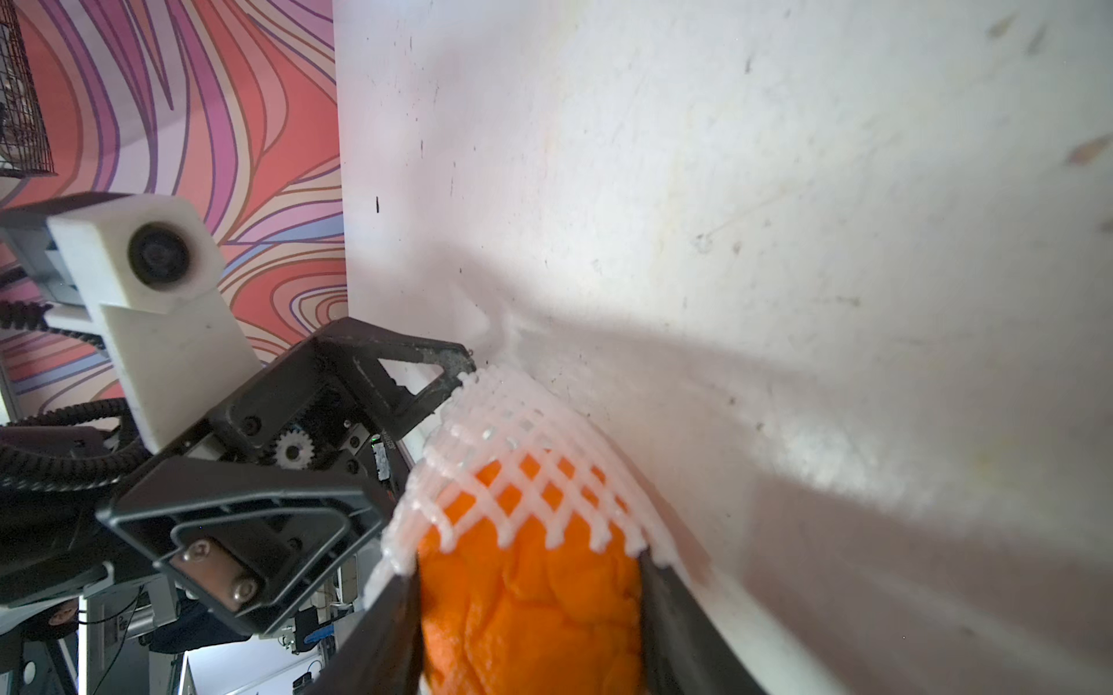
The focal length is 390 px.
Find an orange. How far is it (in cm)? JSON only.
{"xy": [527, 611], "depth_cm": 7.8}
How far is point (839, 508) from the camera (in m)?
0.079
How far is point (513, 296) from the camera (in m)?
0.171
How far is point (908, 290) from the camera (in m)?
0.066
